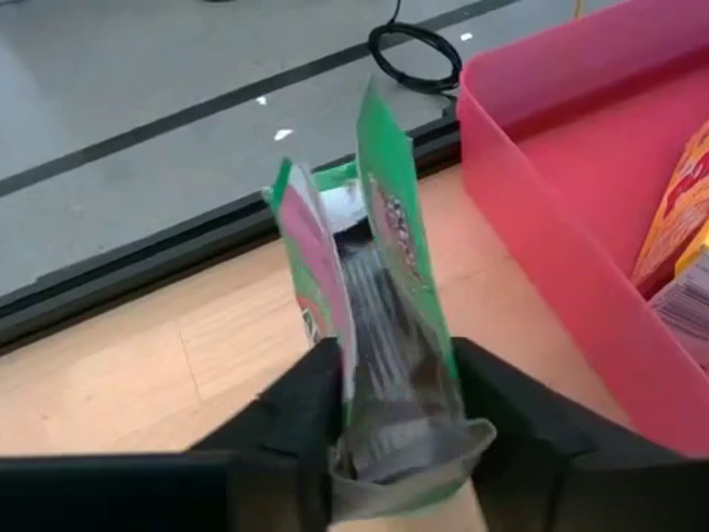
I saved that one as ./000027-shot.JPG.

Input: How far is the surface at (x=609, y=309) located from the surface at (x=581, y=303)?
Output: About 1.8 cm
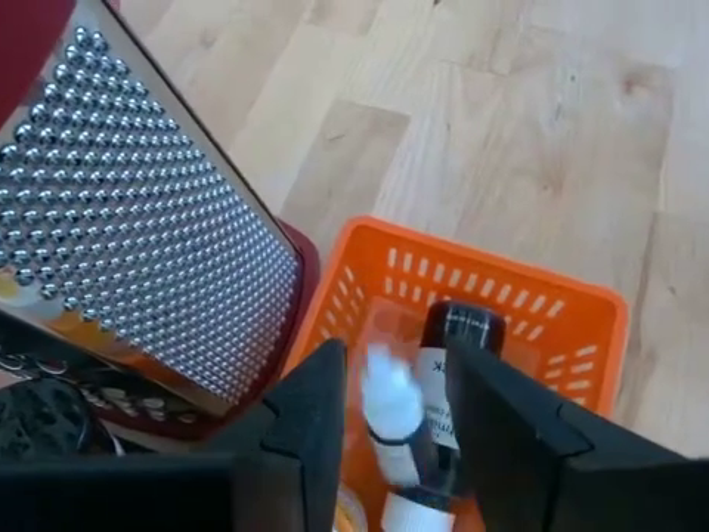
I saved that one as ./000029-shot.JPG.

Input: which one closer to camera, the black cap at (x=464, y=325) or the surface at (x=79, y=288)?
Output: The surface at (x=79, y=288)
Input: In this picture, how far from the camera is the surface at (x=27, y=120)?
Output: About 8.1 cm
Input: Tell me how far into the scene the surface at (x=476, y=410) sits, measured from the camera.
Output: About 8.6 cm
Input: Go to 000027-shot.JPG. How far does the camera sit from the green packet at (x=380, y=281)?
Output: About 9.3 cm
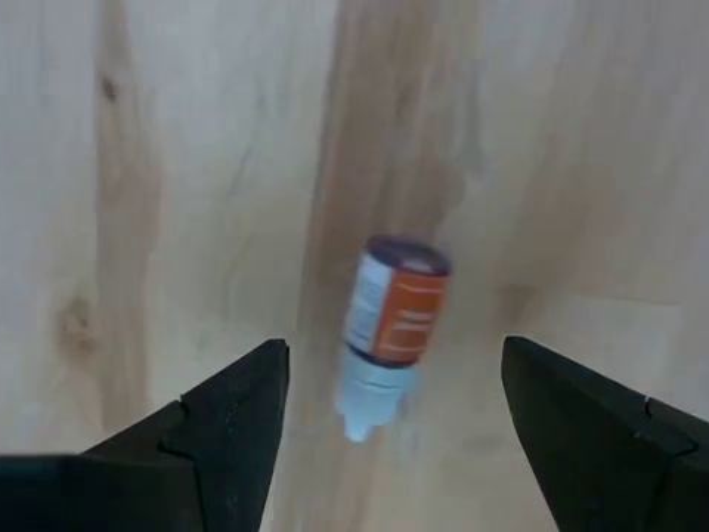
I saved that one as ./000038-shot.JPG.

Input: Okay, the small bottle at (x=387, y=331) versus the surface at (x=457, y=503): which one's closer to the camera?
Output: The small bottle at (x=387, y=331)
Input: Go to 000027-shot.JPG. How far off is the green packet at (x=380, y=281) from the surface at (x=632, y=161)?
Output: About 23.3 cm
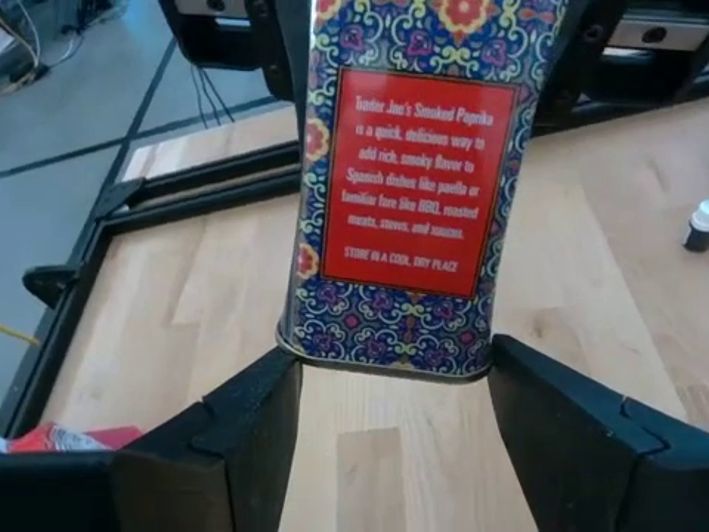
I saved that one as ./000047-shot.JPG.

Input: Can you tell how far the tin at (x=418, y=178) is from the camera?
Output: About 8.2 cm
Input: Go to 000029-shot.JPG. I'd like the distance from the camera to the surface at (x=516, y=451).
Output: About 7.0 cm
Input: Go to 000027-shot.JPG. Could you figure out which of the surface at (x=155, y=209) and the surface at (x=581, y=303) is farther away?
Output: The surface at (x=155, y=209)
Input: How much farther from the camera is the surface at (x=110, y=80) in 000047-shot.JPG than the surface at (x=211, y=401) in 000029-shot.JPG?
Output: 314.2 cm
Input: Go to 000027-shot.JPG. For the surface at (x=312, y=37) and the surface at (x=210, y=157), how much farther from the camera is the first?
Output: About 22.8 cm
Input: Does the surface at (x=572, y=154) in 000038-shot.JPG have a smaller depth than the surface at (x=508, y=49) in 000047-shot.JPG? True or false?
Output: False
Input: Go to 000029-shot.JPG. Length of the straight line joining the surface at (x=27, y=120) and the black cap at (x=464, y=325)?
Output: About 16.3 cm
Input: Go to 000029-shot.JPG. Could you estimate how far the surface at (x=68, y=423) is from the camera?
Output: About 12.3 cm
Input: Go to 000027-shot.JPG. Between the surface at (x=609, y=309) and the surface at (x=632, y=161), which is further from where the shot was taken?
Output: The surface at (x=632, y=161)
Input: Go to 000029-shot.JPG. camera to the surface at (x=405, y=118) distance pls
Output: About 28.3 cm
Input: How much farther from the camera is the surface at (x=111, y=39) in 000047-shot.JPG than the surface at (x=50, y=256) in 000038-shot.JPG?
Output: 379.7 cm
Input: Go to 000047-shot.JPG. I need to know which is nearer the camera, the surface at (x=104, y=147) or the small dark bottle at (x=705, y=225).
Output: The small dark bottle at (x=705, y=225)
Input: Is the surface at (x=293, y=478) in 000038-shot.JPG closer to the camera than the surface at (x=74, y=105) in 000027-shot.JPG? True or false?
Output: True
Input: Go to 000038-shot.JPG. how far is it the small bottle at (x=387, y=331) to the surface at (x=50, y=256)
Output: About 7.9 cm
